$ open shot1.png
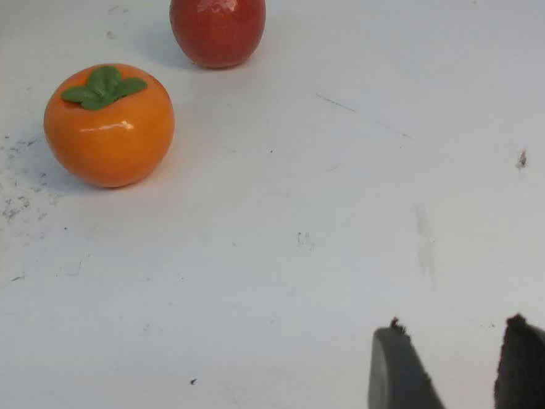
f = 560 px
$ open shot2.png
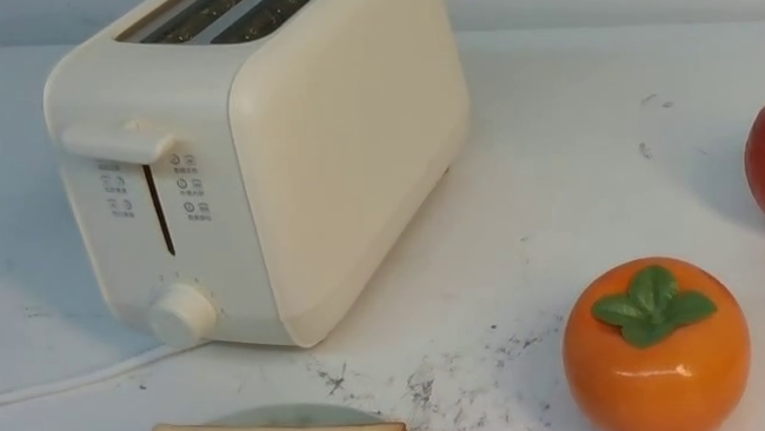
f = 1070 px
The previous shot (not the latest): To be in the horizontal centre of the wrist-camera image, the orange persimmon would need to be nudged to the right.
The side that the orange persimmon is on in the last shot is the right.
